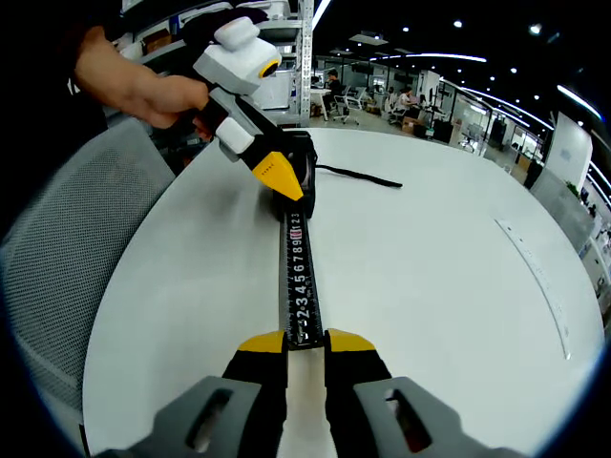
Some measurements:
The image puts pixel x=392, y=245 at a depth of 19.6 cm.
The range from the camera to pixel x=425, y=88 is 381.4 cm.
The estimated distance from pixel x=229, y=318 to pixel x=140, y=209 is 25.6 cm.
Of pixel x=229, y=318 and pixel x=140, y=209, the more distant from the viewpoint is pixel x=140, y=209.
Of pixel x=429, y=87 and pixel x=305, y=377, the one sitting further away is pixel x=429, y=87.
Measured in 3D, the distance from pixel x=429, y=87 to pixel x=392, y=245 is 635.5 cm.
